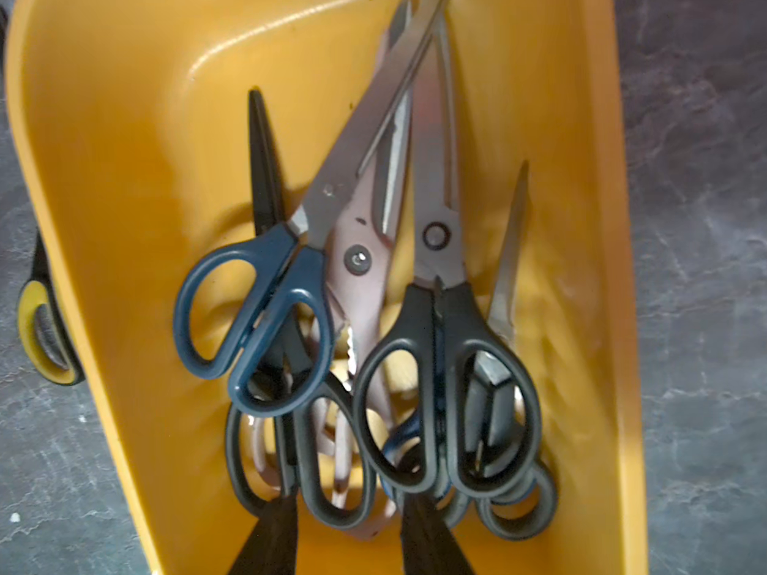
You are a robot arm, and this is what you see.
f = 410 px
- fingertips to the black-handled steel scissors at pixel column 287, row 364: 8.9 centimeters.
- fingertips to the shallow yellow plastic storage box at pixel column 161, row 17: 16.6 centimeters.
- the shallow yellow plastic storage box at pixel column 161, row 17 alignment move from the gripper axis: 6.7 centimeters left; 10.4 centimeters up.
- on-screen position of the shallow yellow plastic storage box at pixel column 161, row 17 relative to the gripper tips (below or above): Above.
